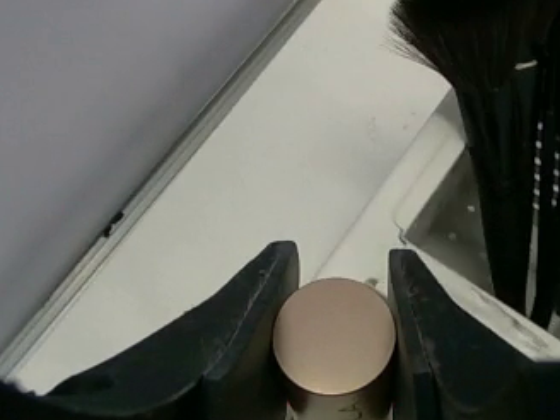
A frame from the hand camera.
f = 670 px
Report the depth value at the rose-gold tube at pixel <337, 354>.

roughly 11.1 cm

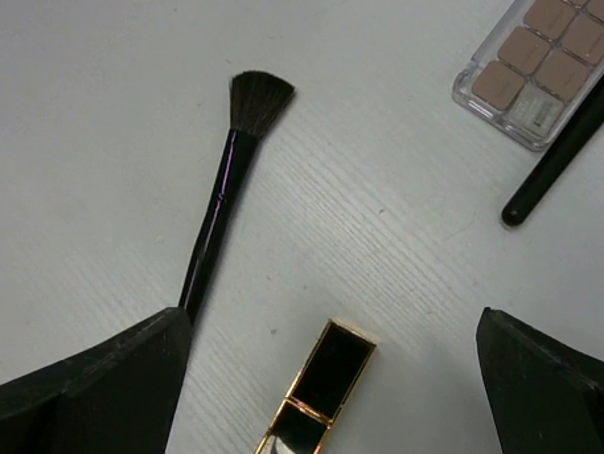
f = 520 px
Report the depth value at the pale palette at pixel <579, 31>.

roughly 23.3 cm

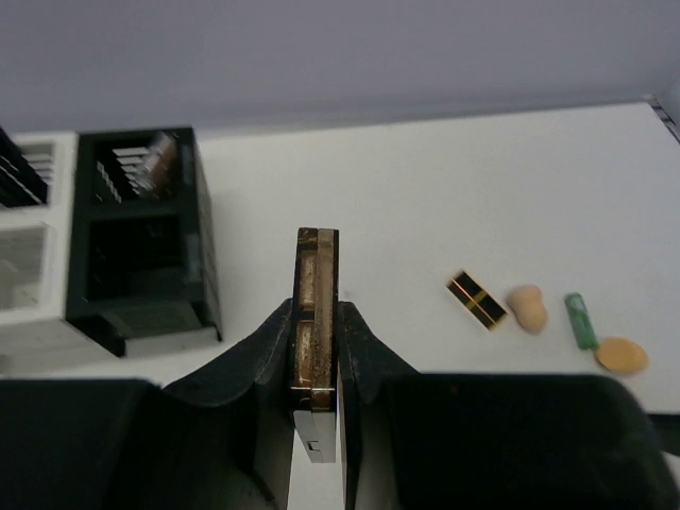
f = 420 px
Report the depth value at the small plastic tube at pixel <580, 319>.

roughly 49.5 cm

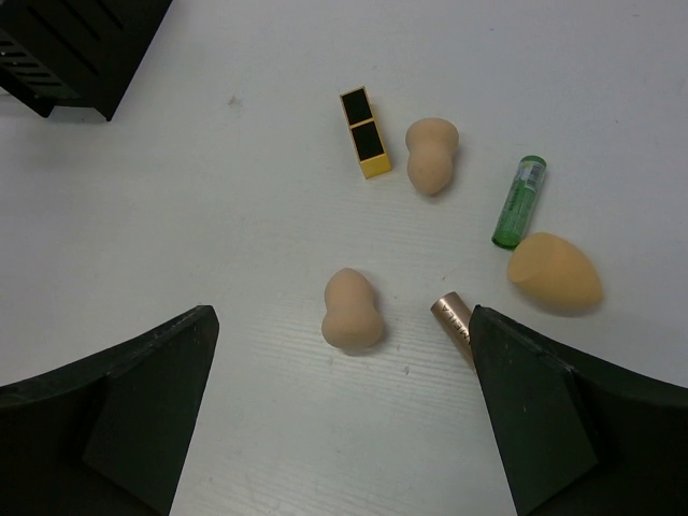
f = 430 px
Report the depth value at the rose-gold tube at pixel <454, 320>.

roughly 26.4 cm

